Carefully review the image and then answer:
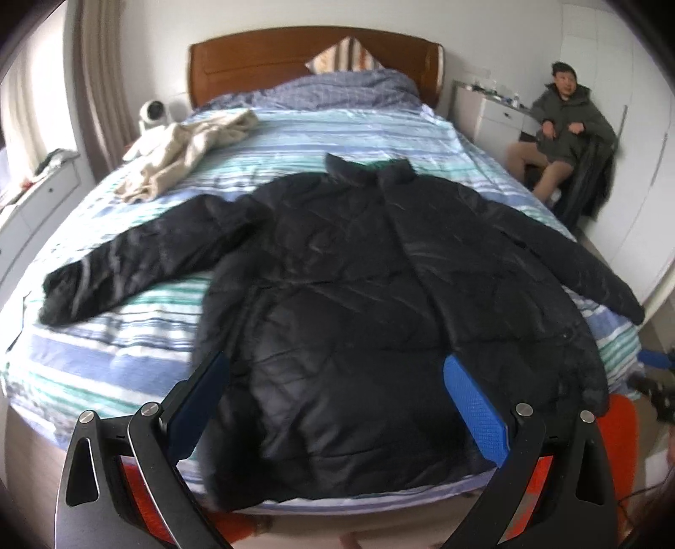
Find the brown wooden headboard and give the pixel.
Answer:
(262, 58)

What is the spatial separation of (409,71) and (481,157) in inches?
41.14

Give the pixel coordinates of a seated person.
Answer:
(561, 126)

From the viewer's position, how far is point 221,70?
119.7 centimetres

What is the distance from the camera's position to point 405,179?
538 millimetres

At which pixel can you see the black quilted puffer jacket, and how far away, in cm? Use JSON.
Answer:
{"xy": [359, 295], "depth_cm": 27.5}

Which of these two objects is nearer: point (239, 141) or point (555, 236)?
point (555, 236)

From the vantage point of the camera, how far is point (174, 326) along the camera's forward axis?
0.280 m

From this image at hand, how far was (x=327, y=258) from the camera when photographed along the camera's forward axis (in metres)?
0.345

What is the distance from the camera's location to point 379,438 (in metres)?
0.169

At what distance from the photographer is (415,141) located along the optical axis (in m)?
0.877

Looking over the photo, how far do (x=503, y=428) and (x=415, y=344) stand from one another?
17.5 centimetres

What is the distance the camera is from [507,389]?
0.660ft

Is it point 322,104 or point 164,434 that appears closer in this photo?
point 164,434

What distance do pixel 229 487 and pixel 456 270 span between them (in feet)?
1.142

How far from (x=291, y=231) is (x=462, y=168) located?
607 millimetres

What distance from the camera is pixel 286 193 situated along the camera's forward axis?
0.487m

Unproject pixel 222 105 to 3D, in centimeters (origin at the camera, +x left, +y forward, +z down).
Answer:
(74.9, 130.4, -114.5)

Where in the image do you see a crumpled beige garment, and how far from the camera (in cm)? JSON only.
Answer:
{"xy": [185, 148], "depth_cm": 64.7}

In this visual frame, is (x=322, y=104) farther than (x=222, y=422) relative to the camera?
Yes

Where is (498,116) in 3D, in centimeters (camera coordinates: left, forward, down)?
(-111.1, 127.6, -113.1)
